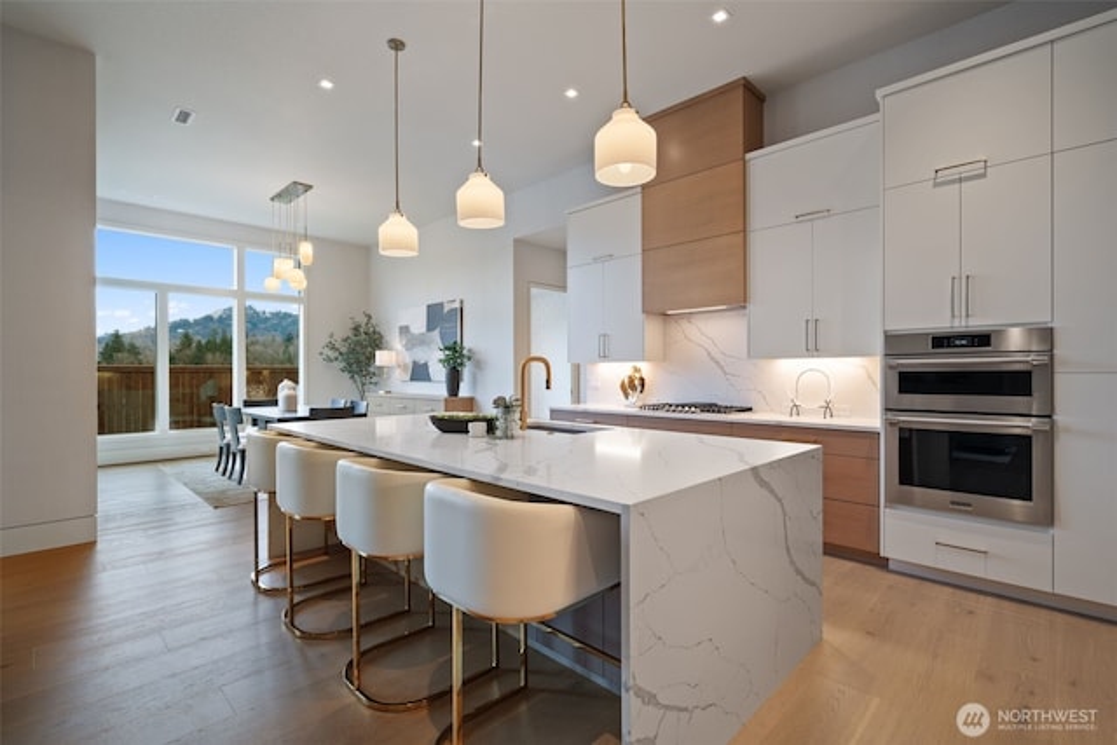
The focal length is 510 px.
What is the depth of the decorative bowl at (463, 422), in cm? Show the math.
Edges: (430, 422), (496, 423)
True size ≈ 31.9 cm
Apparent size = √((496 − 430)² + (423 − 422)²) = 66 px
Distance from the camera = focal length × true size / apparent size = 510 × 31.9 / 66 = 246.5 cm
